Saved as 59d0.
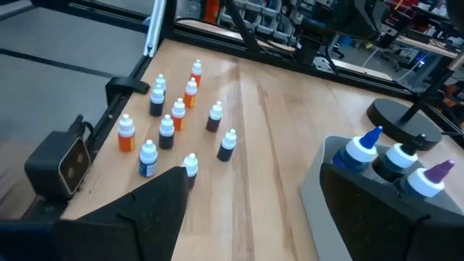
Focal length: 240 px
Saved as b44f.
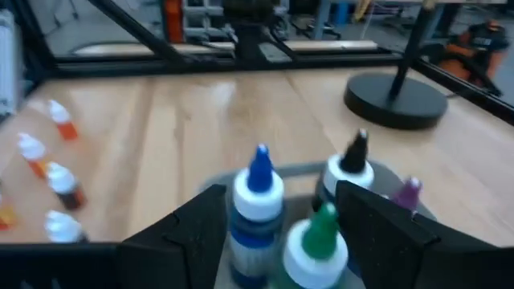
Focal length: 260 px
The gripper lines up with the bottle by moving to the left.
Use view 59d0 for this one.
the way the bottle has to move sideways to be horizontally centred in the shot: left.
